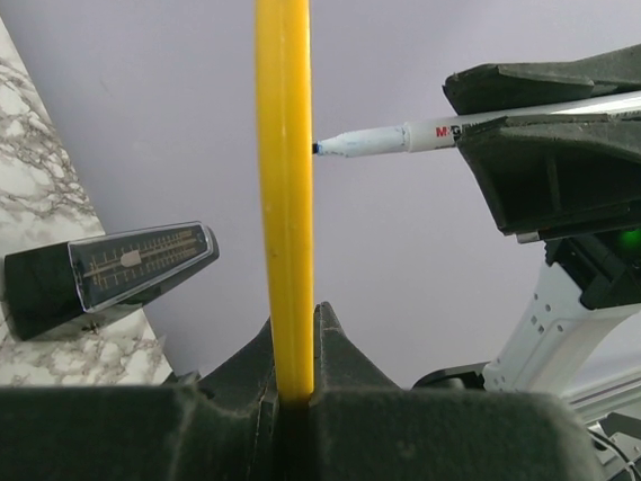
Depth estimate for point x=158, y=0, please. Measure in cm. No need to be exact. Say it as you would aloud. Sixty-seven centimetres
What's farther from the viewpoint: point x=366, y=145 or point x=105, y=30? Point x=105, y=30
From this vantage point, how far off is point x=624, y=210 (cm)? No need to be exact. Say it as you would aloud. Seventeen centimetres
